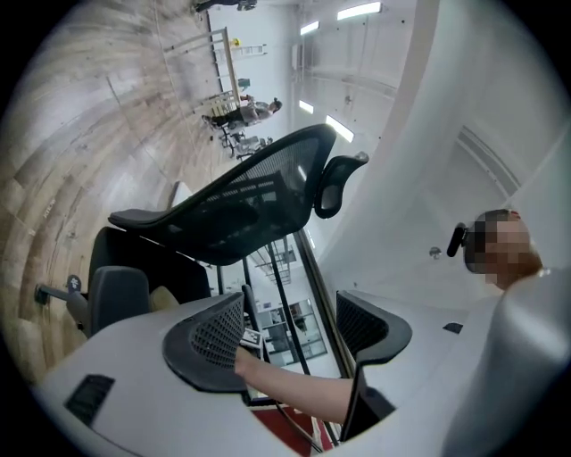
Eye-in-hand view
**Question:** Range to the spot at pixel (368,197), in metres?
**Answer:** Maybe 1.933 metres.

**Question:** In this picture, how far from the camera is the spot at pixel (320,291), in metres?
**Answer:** The depth is 0.692 metres.

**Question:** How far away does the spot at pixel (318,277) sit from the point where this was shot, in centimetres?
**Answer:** The camera is 73.8 centimetres from the spot at pixel (318,277).

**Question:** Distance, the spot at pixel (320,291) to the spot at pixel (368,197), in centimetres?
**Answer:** They're about 182.6 centimetres apart.

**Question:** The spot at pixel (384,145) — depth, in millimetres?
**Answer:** It's roughly 1208 millimetres from the lens.

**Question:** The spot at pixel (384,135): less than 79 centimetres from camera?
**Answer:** no

